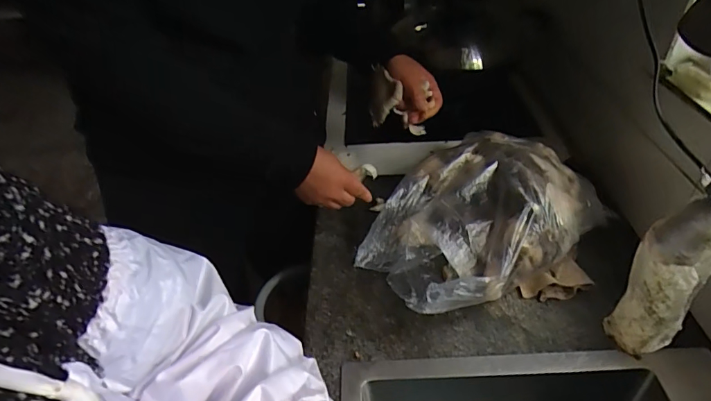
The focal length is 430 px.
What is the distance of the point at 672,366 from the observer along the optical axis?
50.7cm

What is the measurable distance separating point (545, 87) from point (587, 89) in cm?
8.3

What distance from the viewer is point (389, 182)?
2.641ft

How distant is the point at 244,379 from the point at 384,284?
340 mm

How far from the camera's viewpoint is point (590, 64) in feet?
2.790

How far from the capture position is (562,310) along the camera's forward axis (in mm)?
578

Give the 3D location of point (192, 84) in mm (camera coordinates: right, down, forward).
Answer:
(-206, -147, 547)

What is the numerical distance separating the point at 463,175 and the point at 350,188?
17.4cm

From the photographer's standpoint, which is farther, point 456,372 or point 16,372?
point 456,372

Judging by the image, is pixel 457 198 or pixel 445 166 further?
pixel 445 166

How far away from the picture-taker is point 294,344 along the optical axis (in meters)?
0.379

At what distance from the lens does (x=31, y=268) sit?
23.0 centimetres

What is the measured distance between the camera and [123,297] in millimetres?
285

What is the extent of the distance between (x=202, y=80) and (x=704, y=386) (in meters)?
0.702

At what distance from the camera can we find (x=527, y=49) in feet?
2.651

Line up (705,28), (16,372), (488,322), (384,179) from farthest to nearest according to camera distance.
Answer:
(384,179) > (488,322) > (705,28) > (16,372)

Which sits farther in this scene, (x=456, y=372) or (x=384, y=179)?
(x=384, y=179)

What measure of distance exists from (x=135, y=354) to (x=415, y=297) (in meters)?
0.383

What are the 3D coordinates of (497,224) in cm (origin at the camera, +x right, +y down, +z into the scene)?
(19.3, 3.3, 58.9)

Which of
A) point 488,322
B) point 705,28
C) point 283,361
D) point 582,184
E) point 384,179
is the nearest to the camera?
point 283,361

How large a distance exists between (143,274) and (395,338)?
35.4cm

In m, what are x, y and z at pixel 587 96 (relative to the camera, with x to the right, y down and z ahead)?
(0.472, -0.212, 0.878)

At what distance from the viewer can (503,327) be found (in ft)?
1.868
